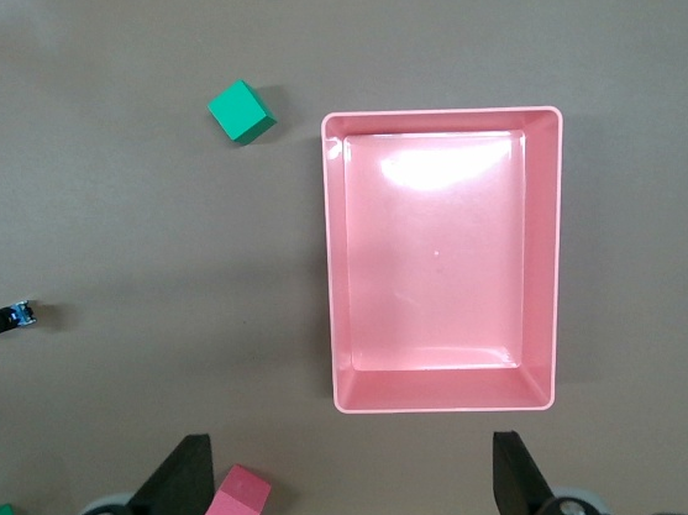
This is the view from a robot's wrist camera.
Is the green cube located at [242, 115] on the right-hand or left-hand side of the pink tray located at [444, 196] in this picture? left
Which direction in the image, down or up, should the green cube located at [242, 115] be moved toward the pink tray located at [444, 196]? down
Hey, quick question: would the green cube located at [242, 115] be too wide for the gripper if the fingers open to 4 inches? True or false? false
